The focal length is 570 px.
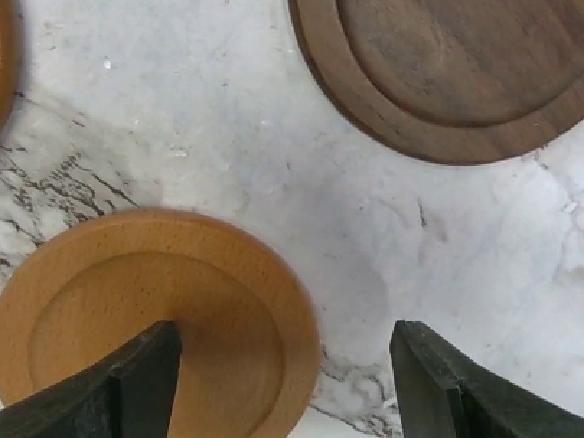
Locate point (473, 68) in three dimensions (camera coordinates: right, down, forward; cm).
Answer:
(4.4, -3.6, 13.7)

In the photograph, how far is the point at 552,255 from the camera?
0.16m

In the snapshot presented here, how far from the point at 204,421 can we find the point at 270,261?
55mm

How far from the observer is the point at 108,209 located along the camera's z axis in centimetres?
14.8

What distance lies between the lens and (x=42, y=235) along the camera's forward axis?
149 millimetres

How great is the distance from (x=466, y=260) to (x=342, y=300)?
0.04 meters

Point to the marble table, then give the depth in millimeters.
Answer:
(538, 287), 167 millimeters

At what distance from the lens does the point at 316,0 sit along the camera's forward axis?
0.423 feet

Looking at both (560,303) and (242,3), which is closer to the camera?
(242,3)

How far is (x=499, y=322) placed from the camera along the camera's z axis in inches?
6.67

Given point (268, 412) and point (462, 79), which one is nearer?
point (462, 79)

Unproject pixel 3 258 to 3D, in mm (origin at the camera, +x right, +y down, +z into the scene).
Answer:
(-76, 11, 150)

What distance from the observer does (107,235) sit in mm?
146

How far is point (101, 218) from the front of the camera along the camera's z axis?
0.15 m

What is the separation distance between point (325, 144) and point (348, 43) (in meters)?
0.03

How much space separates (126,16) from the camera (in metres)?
0.13

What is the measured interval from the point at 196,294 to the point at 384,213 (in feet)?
0.18
